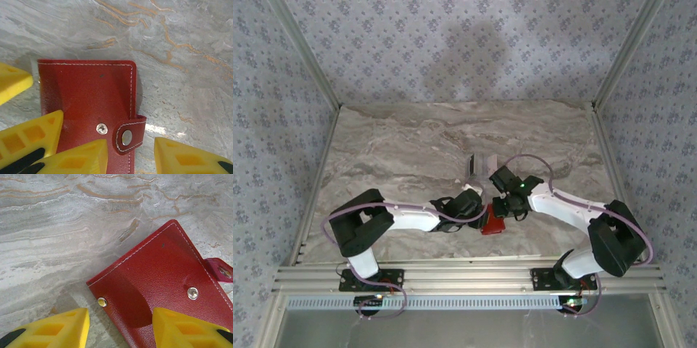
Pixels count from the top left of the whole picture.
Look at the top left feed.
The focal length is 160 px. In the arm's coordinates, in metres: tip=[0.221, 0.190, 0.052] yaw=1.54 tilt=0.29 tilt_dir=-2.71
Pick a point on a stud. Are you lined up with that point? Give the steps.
Stud: at (101, 128)
Where the gripper would land: (132, 137)
Error right in the picture ~ -0.026 m
Error up in the picture ~ -0.002 m
Picture right, in the arm's axes = (cos(yaw), sin(yaw)) = (cos(1.54), sin(1.54)) = (0.031, 1.000)
Picture up, in the arm's axes = (-sin(yaw), cos(yaw)) = (-1.000, 0.031)
Move = error right * picture right + error up * picture up = -0.026 * (0.031, 1.000) + (-0.002) * (-1.000, 0.031) = (0.001, -0.026) m
Goal = tip + move = (0.221, 0.190) + (0.001, -0.026) = (0.222, 0.164) m
Length of the move = sqrt(0.001**2 + (-0.026)**2) = 0.026 m
Lined up (within 0.02 m)? 0.026 >= 0.02, so no
